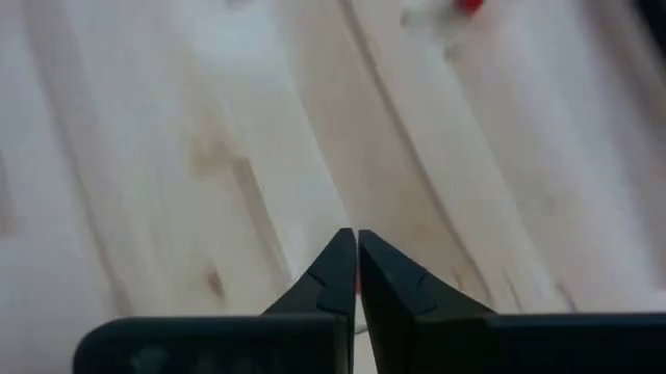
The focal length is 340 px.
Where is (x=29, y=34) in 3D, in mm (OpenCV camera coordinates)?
(-223, -111, 247)

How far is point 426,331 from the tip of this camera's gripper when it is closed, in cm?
5.5

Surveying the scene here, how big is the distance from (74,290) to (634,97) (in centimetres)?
35.8

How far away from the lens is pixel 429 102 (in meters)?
0.195

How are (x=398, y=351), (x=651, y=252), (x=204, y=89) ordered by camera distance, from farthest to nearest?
1. (x=204, y=89)
2. (x=651, y=252)
3. (x=398, y=351)

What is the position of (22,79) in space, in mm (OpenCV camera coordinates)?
(-227, -77, 245)

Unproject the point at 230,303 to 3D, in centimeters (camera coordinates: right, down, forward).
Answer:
(-6.2, 7.3, 20.7)

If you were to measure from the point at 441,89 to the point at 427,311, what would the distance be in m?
0.162

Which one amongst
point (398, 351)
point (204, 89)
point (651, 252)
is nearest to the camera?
point (398, 351)

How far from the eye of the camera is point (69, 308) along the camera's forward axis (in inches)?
8.92

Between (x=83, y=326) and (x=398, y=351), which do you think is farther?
(x=83, y=326)

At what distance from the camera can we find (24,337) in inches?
9.09

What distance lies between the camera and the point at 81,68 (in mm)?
238

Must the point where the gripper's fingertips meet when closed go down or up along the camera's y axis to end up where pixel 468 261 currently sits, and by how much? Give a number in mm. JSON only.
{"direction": "down", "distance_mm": 24}

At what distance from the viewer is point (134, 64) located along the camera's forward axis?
230mm

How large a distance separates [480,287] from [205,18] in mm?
238

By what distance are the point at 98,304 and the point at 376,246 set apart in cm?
22.3

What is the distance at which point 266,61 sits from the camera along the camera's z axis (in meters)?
0.214

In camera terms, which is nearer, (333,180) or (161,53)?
(333,180)

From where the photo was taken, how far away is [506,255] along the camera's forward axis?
0.598 ft

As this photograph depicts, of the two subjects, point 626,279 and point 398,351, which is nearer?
point 398,351

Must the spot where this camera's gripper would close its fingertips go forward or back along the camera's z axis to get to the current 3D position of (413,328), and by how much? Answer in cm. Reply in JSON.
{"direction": "back", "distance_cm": 5.1}

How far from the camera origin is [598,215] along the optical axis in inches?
6.91

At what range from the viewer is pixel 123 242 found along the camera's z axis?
223mm

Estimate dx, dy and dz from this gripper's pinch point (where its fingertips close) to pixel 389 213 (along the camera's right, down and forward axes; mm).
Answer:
(23, -2, 85)

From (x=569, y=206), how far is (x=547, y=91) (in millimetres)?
63

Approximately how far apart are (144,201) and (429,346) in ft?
0.721
